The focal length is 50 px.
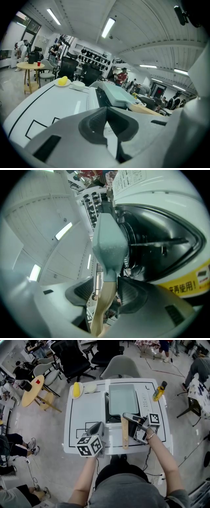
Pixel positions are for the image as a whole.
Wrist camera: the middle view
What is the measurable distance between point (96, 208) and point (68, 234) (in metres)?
1.981

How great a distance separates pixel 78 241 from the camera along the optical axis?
296.2cm

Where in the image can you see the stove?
[157, 188]

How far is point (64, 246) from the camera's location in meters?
1.837

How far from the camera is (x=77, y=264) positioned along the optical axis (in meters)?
2.688

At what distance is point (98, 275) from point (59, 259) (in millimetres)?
3763

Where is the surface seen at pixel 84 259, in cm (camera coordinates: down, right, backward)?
(42.6, -142.6, -338.9)

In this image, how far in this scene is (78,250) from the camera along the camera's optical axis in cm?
296.7

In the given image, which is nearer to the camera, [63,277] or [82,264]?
[63,277]

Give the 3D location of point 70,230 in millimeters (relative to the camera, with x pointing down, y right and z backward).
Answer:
(-1115, -1698, -2044)

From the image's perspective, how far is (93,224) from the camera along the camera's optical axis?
2740 millimetres

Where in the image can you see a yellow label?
[187,284]

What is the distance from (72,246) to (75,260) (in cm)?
77.5

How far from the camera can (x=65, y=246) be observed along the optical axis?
1.892 meters

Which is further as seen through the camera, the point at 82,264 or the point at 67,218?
the point at 82,264

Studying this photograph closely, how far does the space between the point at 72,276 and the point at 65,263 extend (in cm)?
76.4

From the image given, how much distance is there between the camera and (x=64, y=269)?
1.703 meters

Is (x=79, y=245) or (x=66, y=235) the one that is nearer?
(x=66, y=235)

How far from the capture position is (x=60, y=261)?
159.4cm
